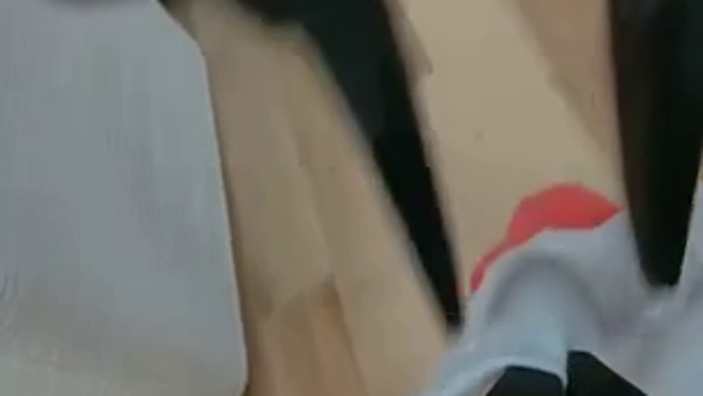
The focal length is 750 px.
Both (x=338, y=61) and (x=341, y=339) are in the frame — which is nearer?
(x=338, y=61)

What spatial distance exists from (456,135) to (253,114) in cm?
14.4

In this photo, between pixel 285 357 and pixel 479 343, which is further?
pixel 285 357

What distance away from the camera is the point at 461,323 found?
138mm

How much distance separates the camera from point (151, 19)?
46.6 cm

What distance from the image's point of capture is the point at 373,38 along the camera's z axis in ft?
0.409

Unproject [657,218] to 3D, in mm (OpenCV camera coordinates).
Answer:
(55, 4, 128)

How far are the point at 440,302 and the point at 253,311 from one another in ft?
0.865

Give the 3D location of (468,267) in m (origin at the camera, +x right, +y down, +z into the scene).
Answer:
(0.052, 0.031, 0.328)

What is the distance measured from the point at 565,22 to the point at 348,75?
10.58 inches

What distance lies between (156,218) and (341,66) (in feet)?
0.821

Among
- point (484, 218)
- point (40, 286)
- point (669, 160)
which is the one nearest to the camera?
point (669, 160)

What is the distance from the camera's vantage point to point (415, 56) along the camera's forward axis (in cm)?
41.2

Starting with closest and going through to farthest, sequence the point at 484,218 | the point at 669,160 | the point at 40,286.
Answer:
1. the point at 669,160
2. the point at 40,286
3. the point at 484,218

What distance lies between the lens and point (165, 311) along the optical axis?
33.5cm

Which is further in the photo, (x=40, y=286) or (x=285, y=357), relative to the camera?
(x=285, y=357)

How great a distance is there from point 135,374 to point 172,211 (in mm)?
84

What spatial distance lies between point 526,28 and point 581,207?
120mm

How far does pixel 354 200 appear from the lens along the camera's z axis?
38.5 cm

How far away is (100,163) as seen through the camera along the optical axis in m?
0.344

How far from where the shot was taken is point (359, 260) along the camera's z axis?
36.4cm

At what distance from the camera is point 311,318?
364mm

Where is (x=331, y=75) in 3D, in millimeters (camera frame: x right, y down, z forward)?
(-3, -20, 128)
